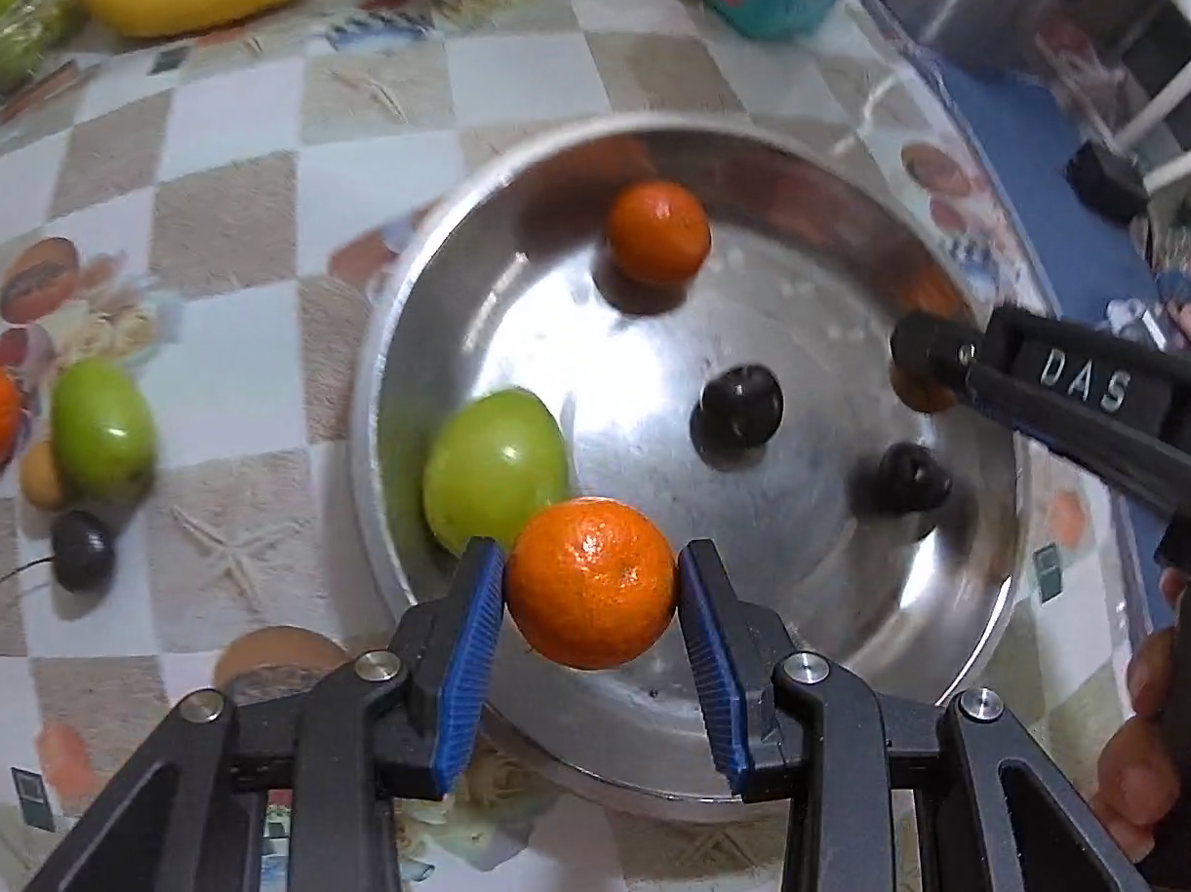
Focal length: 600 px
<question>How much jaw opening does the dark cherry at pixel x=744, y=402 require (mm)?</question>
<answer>approx. 27 millimeters</answer>
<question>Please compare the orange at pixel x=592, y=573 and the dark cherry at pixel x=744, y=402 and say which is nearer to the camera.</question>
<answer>the orange</answer>
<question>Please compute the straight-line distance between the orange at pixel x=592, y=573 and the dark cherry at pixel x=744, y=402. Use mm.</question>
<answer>approx. 93 millimeters</answer>
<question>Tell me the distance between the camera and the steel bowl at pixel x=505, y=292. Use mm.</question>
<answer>approx. 194 millimeters</answer>
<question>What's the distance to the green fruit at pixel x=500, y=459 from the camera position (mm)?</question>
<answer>approx. 151 millimeters</answer>
